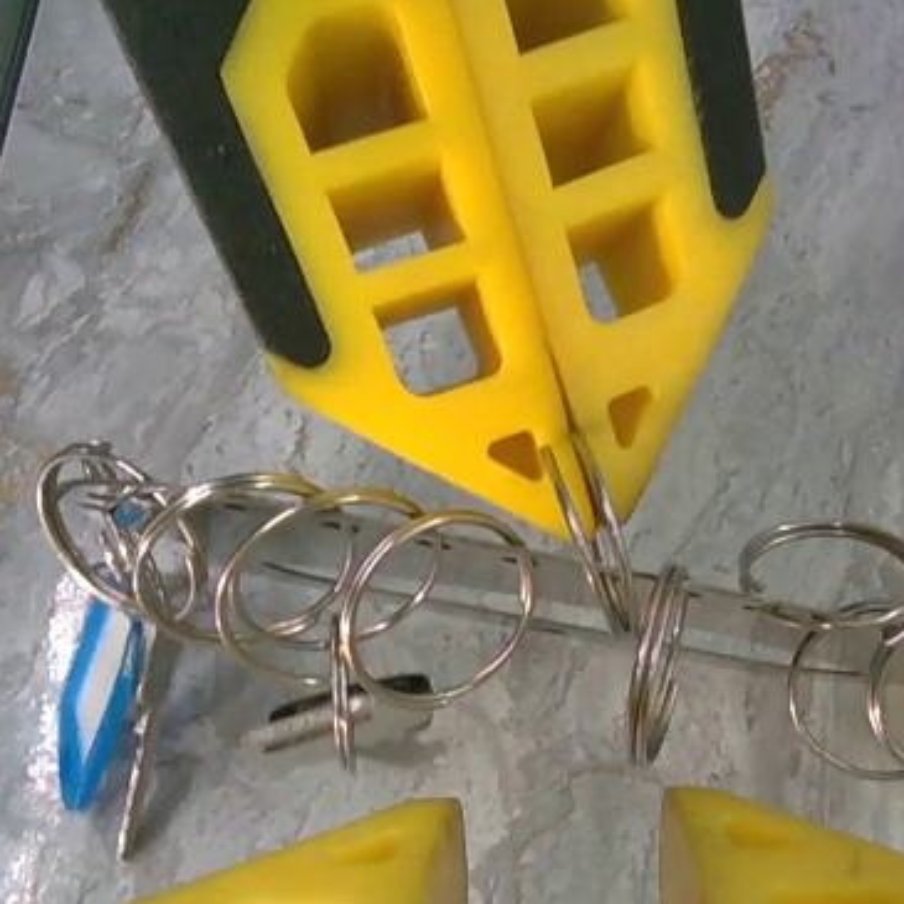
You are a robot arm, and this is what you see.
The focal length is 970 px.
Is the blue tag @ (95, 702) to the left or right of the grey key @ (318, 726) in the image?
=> left
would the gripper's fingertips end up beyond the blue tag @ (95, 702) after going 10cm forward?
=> yes
